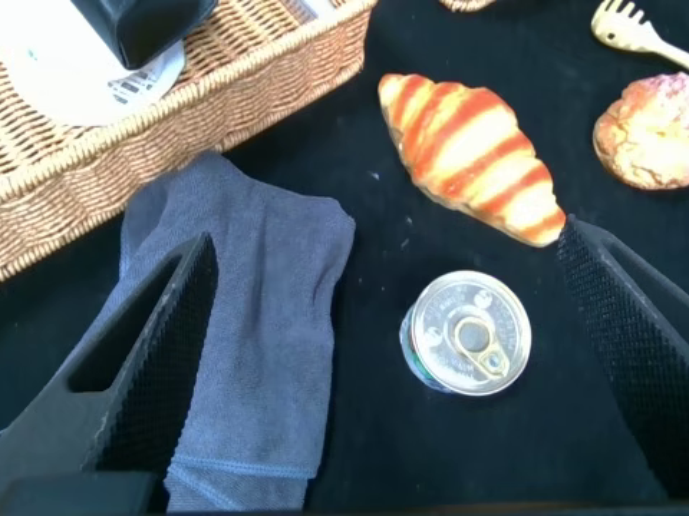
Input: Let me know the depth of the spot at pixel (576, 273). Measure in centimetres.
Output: It's roughly 11.4 centimetres from the lens.
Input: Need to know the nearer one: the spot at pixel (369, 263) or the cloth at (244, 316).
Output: The cloth at (244, 316) is nearer.
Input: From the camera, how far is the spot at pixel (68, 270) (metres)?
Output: 0.263 metres, roughly.
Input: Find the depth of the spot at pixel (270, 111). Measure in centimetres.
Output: Close to 29.7 centimetres.
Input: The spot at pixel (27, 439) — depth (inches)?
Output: 2.6 inches from the camera.
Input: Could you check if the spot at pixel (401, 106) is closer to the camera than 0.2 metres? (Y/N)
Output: N
